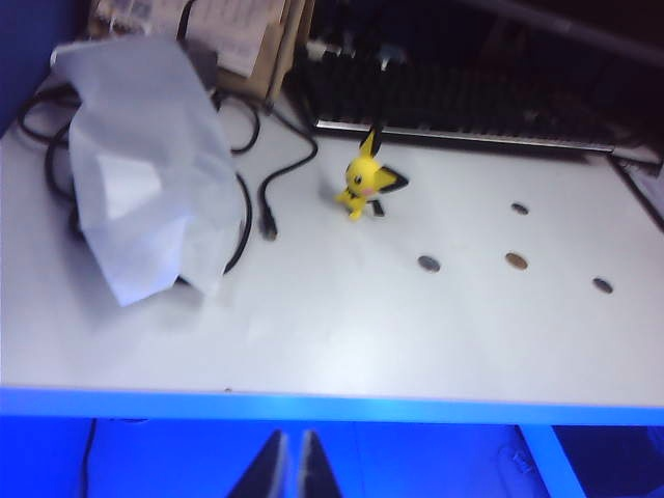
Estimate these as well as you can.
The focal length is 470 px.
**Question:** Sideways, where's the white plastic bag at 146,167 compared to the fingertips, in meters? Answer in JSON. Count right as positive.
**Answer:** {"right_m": -0.127}

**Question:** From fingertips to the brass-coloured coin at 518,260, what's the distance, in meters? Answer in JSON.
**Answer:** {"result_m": 0.371}

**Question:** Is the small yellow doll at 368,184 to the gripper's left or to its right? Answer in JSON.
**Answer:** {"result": "right"}

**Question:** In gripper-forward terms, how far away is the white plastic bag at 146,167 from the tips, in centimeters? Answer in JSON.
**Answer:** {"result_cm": 24.8}

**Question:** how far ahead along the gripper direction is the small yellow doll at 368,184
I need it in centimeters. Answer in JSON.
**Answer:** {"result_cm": 28.9}

